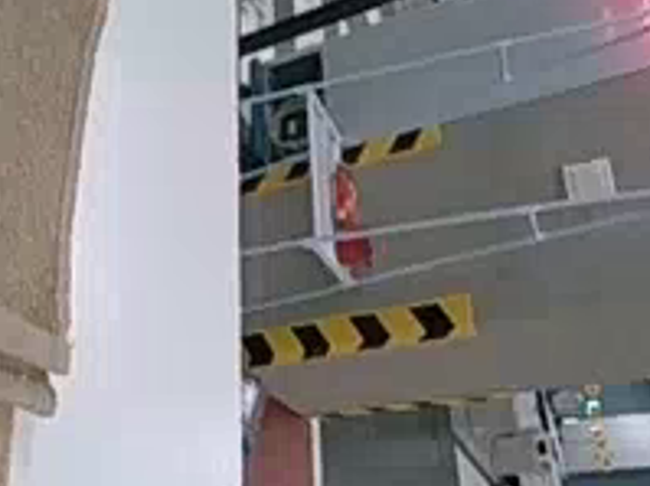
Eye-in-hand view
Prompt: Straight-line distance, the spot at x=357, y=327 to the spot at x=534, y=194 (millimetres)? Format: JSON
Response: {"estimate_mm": 636}

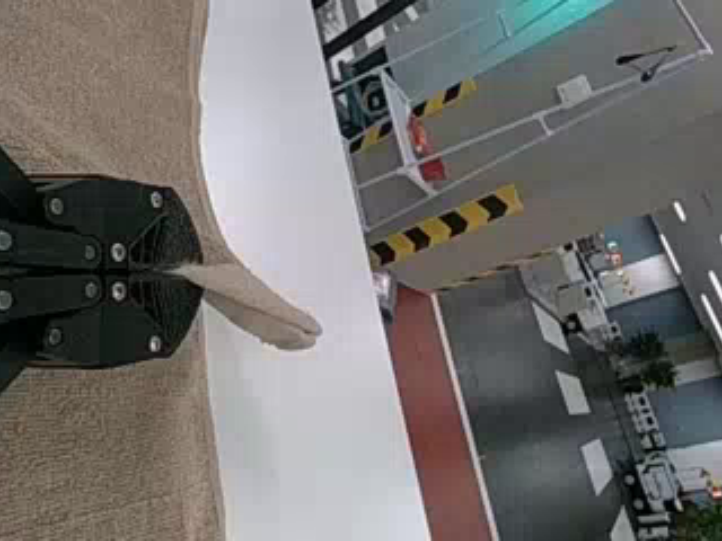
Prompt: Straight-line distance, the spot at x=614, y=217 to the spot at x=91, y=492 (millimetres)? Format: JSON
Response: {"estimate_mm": 2650}

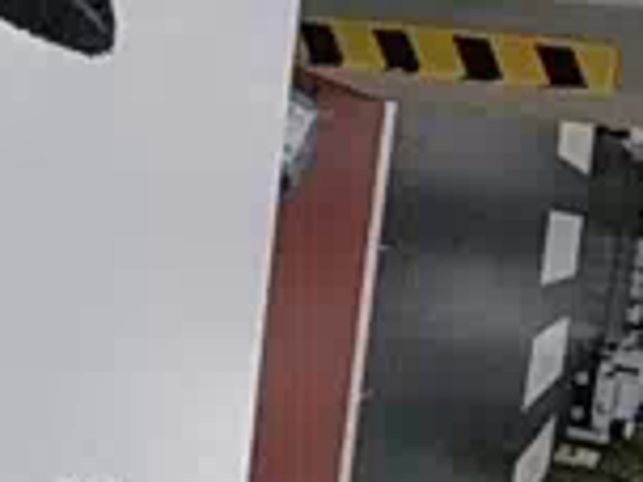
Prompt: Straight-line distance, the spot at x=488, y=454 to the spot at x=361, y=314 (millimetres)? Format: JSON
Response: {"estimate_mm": 2815}

